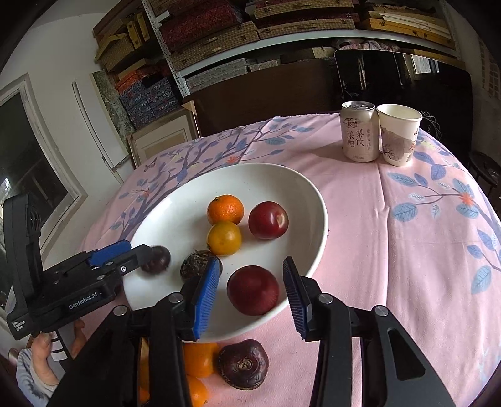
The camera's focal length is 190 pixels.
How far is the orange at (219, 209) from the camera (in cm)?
22.6
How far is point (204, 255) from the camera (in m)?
0.187
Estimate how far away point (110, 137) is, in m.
1.100
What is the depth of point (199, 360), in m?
0.116
